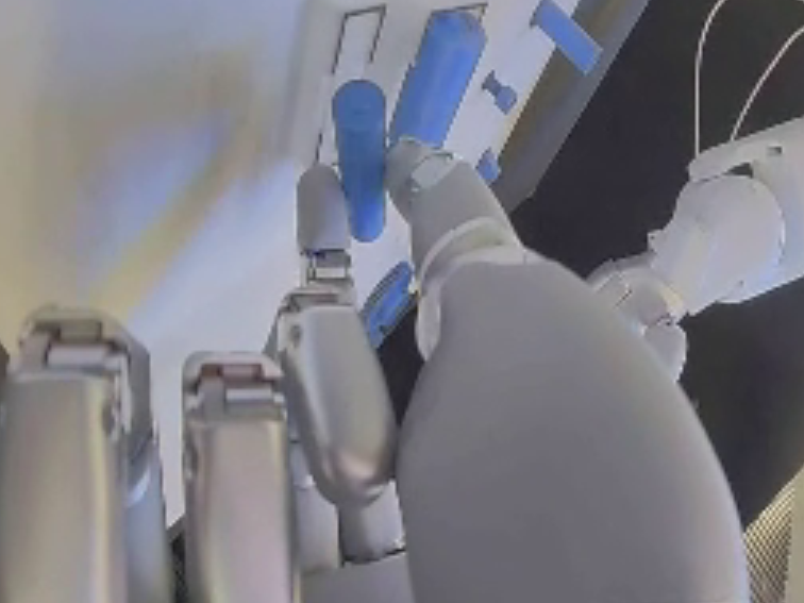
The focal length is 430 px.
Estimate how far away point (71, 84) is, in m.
0.074
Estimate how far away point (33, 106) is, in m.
0.069
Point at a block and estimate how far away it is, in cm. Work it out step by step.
Position in the image: (432, 78)
Endpoints: (413, 65), (466, 86)
Apparent size = √((466 − 413)² + (86 − 65)²) = 57 px
Real size ≈ 2.1 cm
Distance from the camera = focal length × real size / apparent size = 430 × 2.1 / 57 = 15.8 cm
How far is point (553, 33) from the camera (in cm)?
23.0
